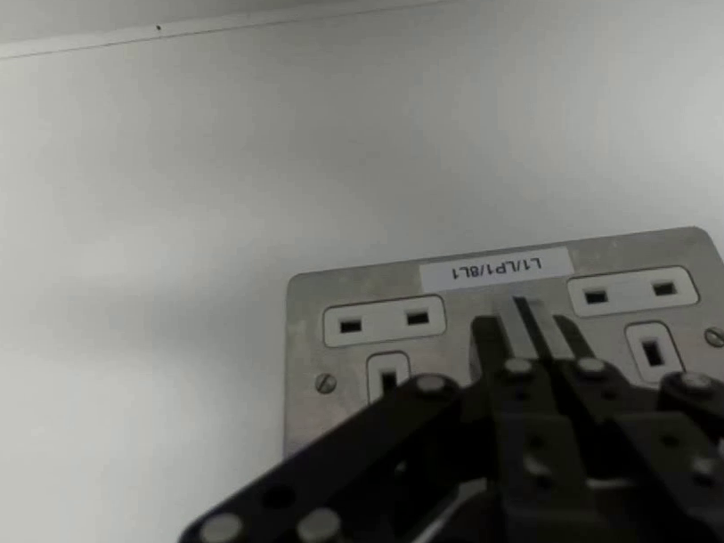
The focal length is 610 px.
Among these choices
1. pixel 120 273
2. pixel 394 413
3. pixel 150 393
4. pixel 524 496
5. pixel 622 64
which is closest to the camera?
pixel 524 496

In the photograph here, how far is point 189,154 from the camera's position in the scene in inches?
10.27

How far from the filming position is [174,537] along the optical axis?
0.171 metres

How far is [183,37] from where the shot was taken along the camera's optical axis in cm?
31.1

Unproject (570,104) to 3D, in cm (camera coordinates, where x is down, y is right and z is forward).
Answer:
(-7.0, 8.7, 24.8)

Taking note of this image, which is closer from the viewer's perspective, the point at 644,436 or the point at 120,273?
the point at 644,436

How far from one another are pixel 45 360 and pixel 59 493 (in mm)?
48

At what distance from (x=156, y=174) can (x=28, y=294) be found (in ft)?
0.217

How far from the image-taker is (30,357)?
21.2 centimetres

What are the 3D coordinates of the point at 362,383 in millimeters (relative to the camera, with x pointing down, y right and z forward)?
(34, 0, 188)

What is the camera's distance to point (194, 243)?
9.14 inches

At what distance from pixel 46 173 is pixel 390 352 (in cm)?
17.3

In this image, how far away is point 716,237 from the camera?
202 millimetres

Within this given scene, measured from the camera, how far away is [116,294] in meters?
0.223

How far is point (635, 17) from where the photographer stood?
0.902 ft

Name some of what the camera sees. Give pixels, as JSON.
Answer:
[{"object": "socket", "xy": [461, 306]}]

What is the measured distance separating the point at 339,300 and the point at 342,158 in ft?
0.226

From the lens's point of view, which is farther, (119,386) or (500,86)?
(500,86)
